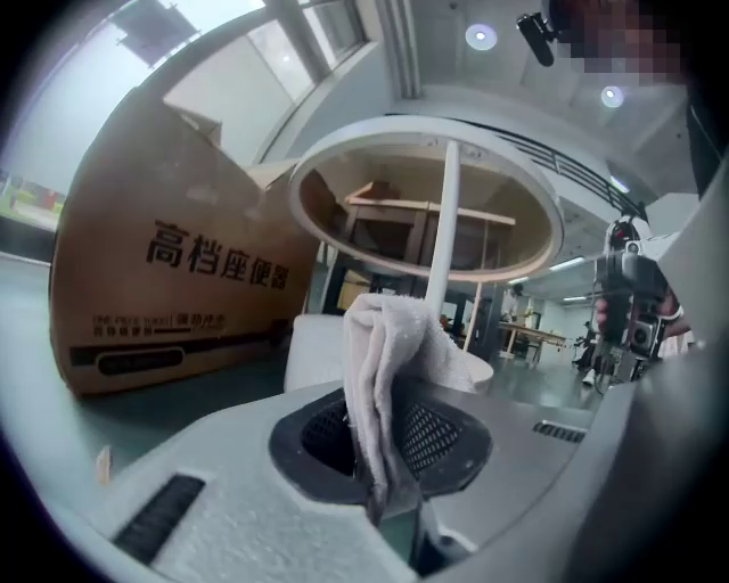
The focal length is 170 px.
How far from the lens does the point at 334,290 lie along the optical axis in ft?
2.736

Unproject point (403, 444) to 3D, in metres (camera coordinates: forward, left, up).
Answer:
(0.078, -0.019, -0.087)

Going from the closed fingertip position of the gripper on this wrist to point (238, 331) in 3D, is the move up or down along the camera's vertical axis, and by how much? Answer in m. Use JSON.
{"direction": "down", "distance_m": 0.054}

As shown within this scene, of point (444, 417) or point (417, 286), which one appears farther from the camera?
point (417, 286)

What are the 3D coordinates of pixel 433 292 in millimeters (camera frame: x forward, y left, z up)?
(118, -45, 0)

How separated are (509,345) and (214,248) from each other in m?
3.221

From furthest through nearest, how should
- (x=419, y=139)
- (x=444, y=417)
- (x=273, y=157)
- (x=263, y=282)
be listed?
1. (x=273, y=157)
2. (x=263, y=282)
3. (x=419, y=139)
4. (x=444, y=417)

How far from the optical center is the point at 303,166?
20.5cm

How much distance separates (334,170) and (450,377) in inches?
10.90

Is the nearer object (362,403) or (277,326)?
(362,403)

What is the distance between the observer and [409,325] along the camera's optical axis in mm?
84

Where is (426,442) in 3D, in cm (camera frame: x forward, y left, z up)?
(6.6, -2.8, -7.3)

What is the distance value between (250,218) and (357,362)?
17.53 inches

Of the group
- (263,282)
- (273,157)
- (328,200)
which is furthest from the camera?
(273,157)

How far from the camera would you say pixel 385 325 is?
7.9 centimetres

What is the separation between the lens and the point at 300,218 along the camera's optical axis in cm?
40.7

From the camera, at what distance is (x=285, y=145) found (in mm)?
1056

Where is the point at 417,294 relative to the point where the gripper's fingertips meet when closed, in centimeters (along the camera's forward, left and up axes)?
(62.3, -20.0, 4.2)

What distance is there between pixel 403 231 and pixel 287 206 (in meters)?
0.565

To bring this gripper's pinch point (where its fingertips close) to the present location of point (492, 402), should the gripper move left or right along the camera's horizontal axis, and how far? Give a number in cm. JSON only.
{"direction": "right", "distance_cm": 4.9}

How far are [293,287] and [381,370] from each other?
57.9 centimetres

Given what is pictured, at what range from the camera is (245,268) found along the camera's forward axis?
378mm

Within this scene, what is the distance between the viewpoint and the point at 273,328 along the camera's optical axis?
20.84 inches

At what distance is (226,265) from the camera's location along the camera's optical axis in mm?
321

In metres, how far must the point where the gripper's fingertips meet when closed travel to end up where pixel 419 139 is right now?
0.200

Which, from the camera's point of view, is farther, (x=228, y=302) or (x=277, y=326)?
(x=277, y=326)
